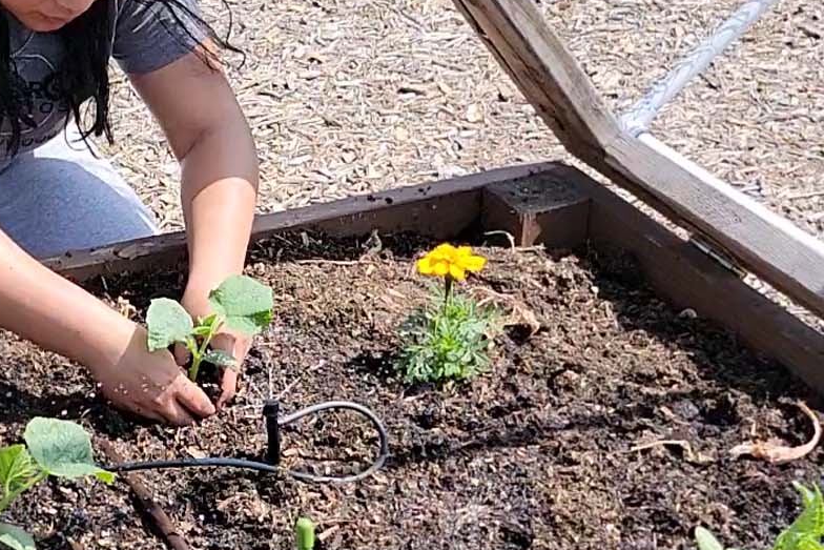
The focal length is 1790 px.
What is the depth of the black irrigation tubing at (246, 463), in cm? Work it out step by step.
Opposite edges: (107, 465), (386, 463)
Physical span: about 35.1 cm
Span in the image = sqrt((386 - 107)^2 + (465 - 463)^2) = 279 px
Distance = focal length * physical span / span in the image = 1790 * 35.1 / 279 = 225.2 cm
